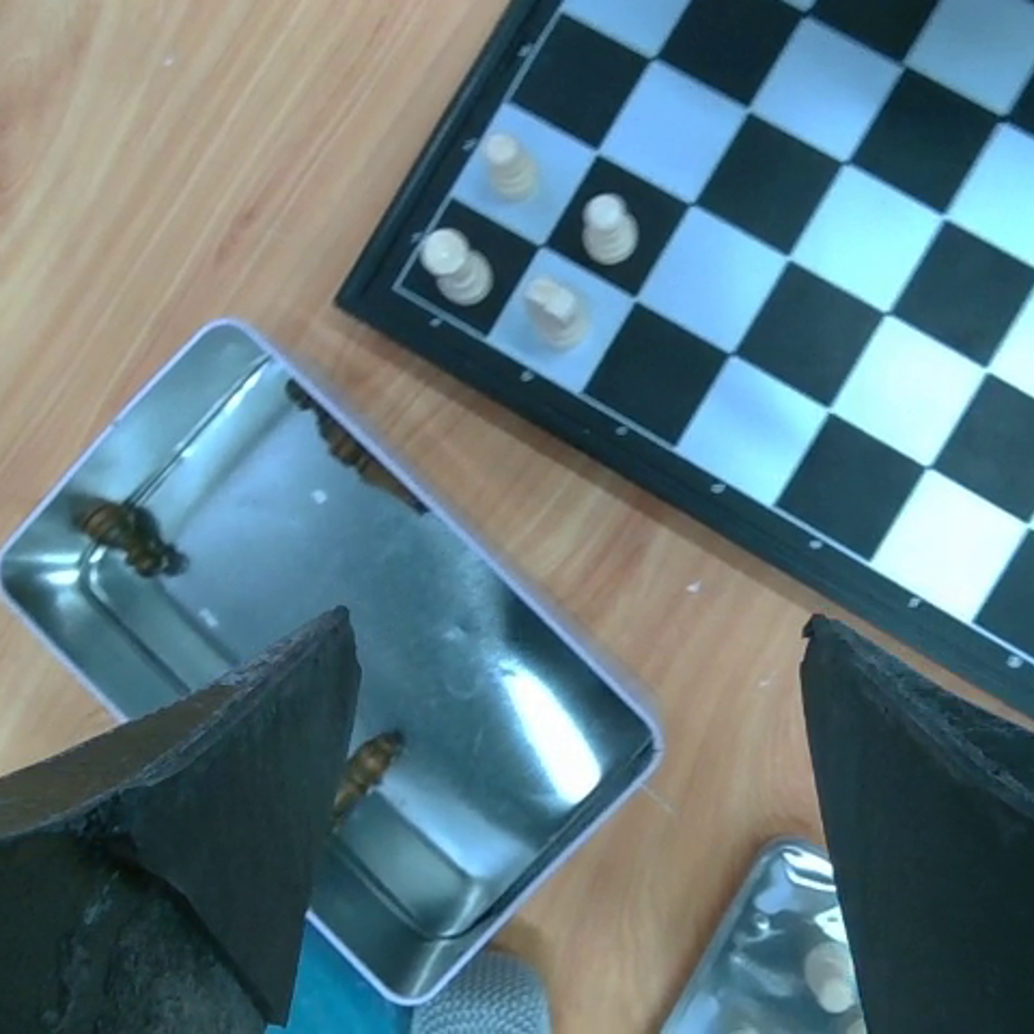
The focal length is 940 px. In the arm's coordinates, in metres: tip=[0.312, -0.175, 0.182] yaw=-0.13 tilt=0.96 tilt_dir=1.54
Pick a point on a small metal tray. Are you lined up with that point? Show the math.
Small metal tray: pixel (520, 714)
Where the gripper would land if lowered vertically: (642, 608)
Error right in the picture ≈ -0.042 m
Error up in the picture ≈ -0.037 m
Picture right, in the arm's axes = (cos(yaw), sin(yaw)) = (cos(-0.13), sin(-0.13)) = (0.992, -0.130)
Picture up, in the arm's axes = (-sin(yaw), cos(yaw)) = (0.130, 0.992)
Move = error right × picture right + error up × picture up = -0.042 × (0.992, -0.130) + (-0.037) × (0.130, 0.992) = (-0.046, -0.031) m
New position = tip + move = (0.312, -0.175) + (-0.046, -0.031) = (0.266, -0.206) m
Distance to move = √((-0.046)² + (-0.031)²) = 0.055 m
Lined up (within 0.02 m)? 0.055 ≥ 0.02, so no
